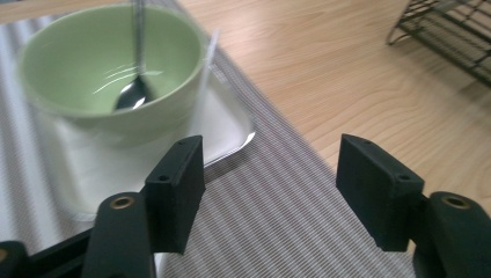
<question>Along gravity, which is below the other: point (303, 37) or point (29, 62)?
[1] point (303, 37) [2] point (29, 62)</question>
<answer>[1]</answer>
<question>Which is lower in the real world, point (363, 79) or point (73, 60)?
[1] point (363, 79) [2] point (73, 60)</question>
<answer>[1]</answer>
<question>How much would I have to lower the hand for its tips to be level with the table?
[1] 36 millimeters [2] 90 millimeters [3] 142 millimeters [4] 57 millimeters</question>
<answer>[2]</answer>
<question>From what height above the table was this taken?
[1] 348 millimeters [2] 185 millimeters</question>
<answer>[2]</answer>
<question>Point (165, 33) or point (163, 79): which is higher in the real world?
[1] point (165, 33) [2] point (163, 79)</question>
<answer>[1]</answer>
